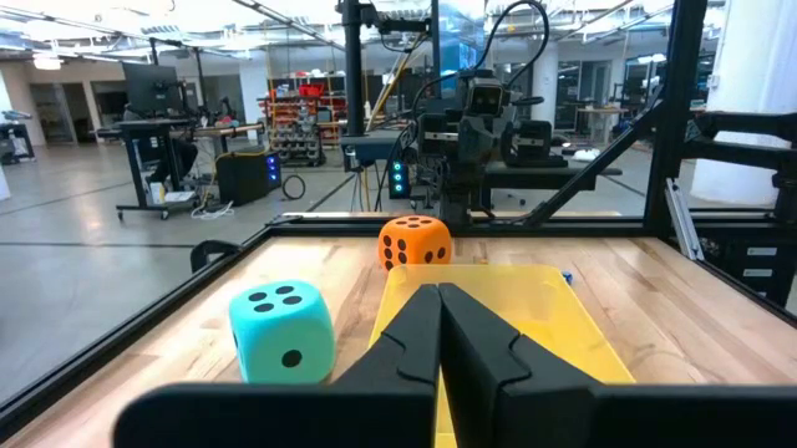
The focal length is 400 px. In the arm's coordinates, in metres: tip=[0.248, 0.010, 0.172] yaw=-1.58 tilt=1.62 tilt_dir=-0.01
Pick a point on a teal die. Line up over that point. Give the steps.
Teal die: pixel (283, 335)
Spot straight below the gripper: below the picture
Error right in the picture ≈ -0.117 m
Error up in the picture ≈ 0.201 m
Picture right, in the arm's axes = (cos(yaw), sin(yaw)) = (cos(-1.58), sin(-1.58)) = (-0.009, -1.000)
Picture up, in the arm's axes = (-sin(yaw), cos(yaw)) = (1.000, -0.009)
Move = error right * picture right + error up * picture up = -0.117 * (-0.009, -1.000) + 0.201 * (1.000, -0.009) = (0.202, 0.115) m
New position = tip + move = (0.248, 0.010) + (0.202, 0.115) = (0.450, 0.125) m
Distance to move = sqrt(0.202^2 + 0.115^2) = 0.232 m
Lined up to begin with (within 0.02 m)? 0.232 >= 0.02, so no
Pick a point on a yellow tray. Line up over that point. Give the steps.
Yellow tray: pixel (527, 294)
Spot straight below the gripper: below the picture
Error right in the picture ≈ 0.129 m
Error up in the picture ≈ 0.331 m
Picture right, in the arm's axes = (cos(yaw), sin(yaw)) = (cos(-1.58), sin(-1.58)) = (-0.009, -1.000)
Picture up, in the arm's axes = (-sin(yaw), cos(yaw)) = (1.000, -0.009)
Move = error right * picture right + error up * picture up = 0.129 * (-0.009, -1.000) + 0.331 * (1.000, -0.009) = (0.330, -0.132) m
New position = tip + move = (0.248, 0.010) + (0.330, -0.132) = (0.578, -0.122) m
Distance to move = sqrt(0.330^2 + (-0.132)^2) = 0.355 m
Lined up to begin with (within 0.02 m)? 0.355 >= 0.02, so no
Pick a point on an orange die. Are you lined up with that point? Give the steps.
Orange die: pixel (414, 237)
Spot straight below the gripper: below the picture
Error right in the picture ≈ 0.000 m
Error up in the picture ≈ 0.426 m
Picture right, in the arm's axes = (cos(yaw), sin(yaw)) = (cos(-1.58), sin(-1.58)) = (-0.009, -1.000)
Picture up, in the arm's axes = (-sin(yaw), cos(yaw)) = (1.000, -0.009)
Move = error right * picture right + error up * picture up = 0.000 * (-0.009, -1.000) + 0.426 * (1.000, -0.009) = (0.426, -0.004) m
New position = tip + move = (0.248, 0.010) + (0.426, -0.004) = (0.674, 0.006) m
Distance to move = sqrt(0.426^2 + (-0.004)^2) = 0.426 m
Lined up (within 0.02 m)? 0.426 >= 0.02, so no
